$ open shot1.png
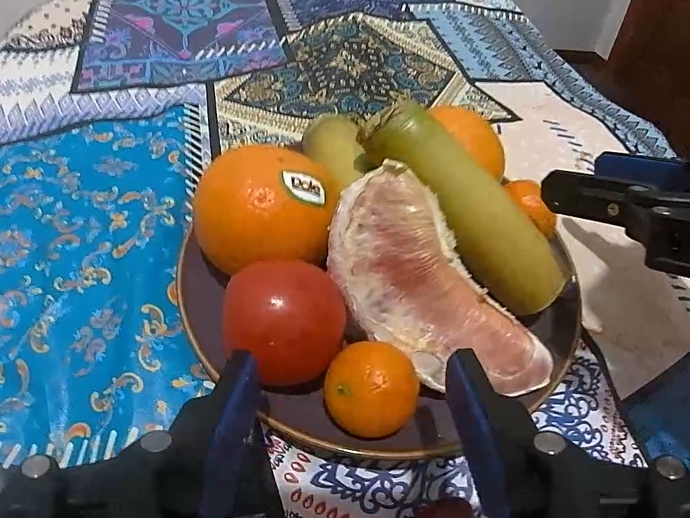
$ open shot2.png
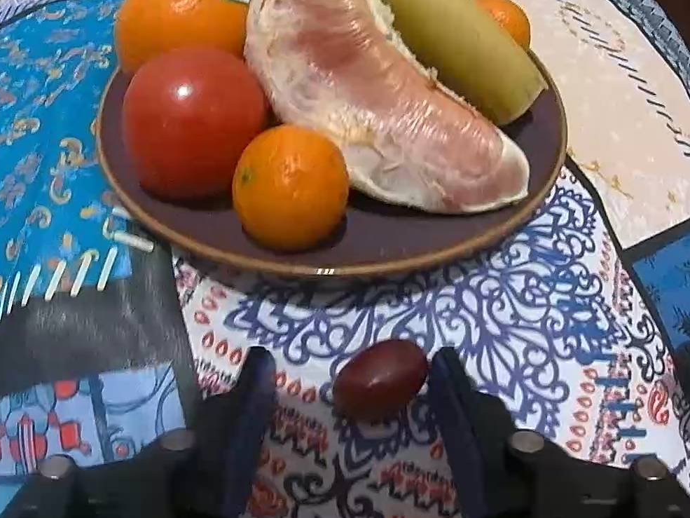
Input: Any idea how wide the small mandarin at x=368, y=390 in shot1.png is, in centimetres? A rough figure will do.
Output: 3 cm
